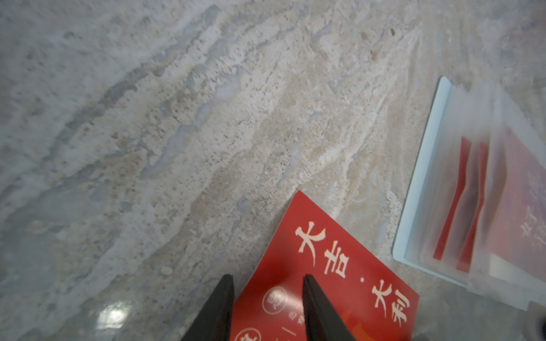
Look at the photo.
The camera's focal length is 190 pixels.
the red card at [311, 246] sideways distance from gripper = right by 2.5 cm
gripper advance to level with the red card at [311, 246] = 1.9 cm
